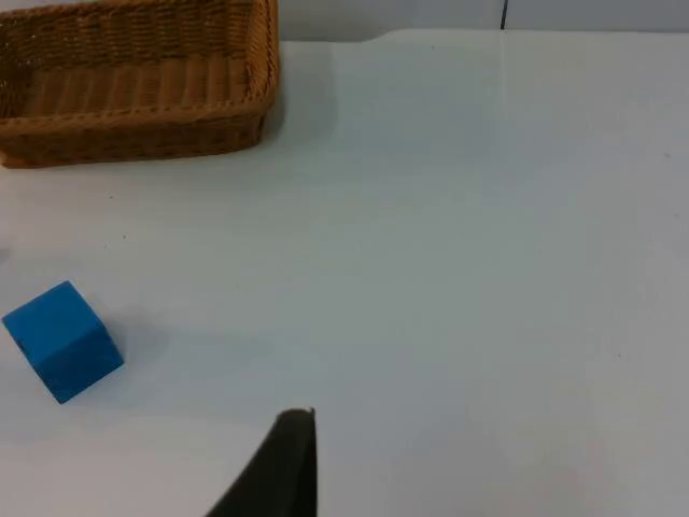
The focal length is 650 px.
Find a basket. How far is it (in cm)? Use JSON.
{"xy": [125, 80], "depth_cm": 66.3}
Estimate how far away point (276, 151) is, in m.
0.603
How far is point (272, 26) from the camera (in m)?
0.613
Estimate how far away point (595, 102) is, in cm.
62.7
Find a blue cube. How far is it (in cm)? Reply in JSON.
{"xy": [68, 345], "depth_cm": 41.7}
